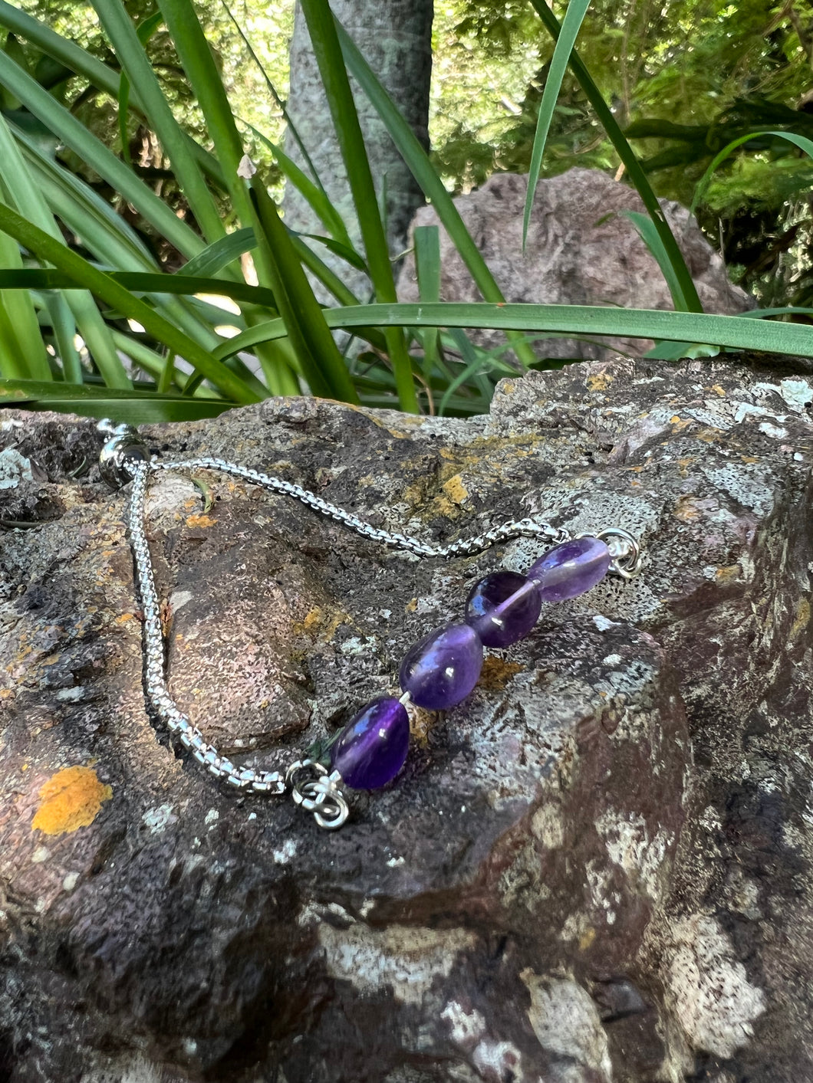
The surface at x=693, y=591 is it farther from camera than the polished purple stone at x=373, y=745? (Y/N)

Y

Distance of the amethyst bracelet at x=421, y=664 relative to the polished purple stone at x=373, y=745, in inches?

0.5

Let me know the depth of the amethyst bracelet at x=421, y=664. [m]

0.136

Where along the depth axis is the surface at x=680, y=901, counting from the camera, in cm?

13.5

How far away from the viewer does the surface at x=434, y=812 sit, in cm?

12.7

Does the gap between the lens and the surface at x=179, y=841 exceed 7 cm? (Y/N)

Y

